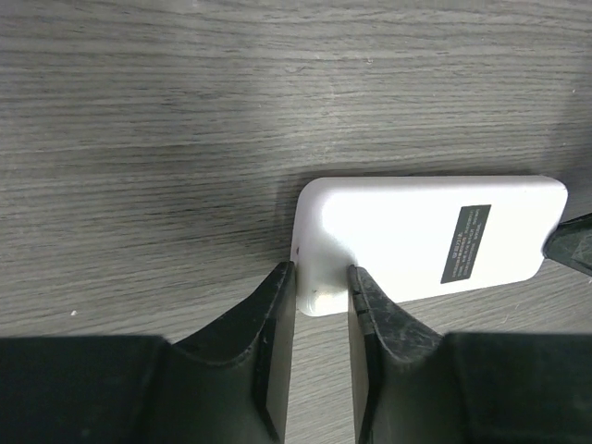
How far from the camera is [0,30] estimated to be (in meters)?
0.100

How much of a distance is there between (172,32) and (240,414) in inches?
3.88

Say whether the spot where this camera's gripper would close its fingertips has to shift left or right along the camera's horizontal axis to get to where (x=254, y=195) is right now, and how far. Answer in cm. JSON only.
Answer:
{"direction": "left", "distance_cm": 2.2}

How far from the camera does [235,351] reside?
0.235ft

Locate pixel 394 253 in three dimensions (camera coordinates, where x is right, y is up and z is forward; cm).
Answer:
(3.8, -1.2, 15.0)

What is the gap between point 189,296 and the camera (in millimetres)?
148

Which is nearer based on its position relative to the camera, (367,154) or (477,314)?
(367,154)

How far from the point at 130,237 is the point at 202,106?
0.155ft

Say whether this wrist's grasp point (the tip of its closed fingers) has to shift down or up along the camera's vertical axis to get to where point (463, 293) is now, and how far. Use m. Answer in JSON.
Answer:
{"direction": "down", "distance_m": 0.020}

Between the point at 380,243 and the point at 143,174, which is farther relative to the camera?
the point at 380,243

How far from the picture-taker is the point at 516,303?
231 millimetres

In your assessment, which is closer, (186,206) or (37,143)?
(37,143)

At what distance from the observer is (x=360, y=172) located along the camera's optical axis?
152 mm

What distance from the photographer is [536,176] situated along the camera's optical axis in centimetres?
17.5

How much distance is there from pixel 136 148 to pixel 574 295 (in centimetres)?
28.0

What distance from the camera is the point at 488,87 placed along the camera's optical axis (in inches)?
6.21

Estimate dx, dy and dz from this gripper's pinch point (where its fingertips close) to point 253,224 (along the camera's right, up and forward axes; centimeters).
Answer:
(-2.3, 1.8, -0.4)

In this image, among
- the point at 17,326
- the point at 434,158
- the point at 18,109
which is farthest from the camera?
the point at 434,158

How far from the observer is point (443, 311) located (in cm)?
20.7

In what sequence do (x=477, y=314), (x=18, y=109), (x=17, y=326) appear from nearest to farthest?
(x=18, y=109) < (x=17, y=326) < (x=477, y=314)

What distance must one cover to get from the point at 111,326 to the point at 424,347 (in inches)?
4.42

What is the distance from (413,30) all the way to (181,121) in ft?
0.278

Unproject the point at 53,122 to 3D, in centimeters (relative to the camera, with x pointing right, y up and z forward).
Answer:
(-6.4, 2.7, 11.1)

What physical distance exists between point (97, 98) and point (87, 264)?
5.1 cm

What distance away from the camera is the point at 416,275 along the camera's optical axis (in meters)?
0.159

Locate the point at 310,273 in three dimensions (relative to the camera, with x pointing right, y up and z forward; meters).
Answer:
(0.005, -0.018, 0.141)

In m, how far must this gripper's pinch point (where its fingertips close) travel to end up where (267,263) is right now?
0.020
